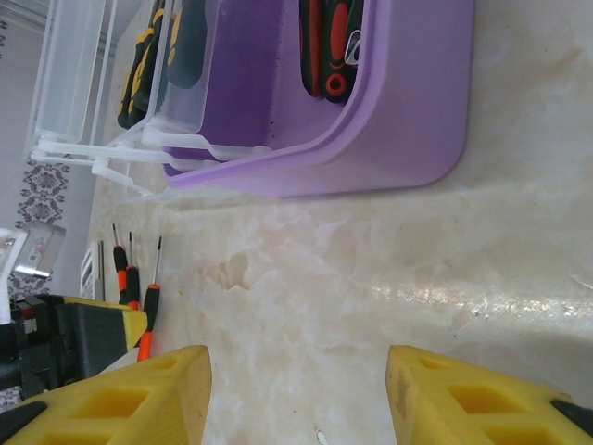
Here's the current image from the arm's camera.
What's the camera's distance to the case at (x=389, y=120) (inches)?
4.2 in.
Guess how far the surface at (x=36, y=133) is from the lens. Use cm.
19.7 cm.
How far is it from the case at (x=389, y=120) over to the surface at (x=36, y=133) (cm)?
19.3 cm.
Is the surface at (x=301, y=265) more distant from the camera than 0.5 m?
No.
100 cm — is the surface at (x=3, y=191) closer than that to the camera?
Yes.
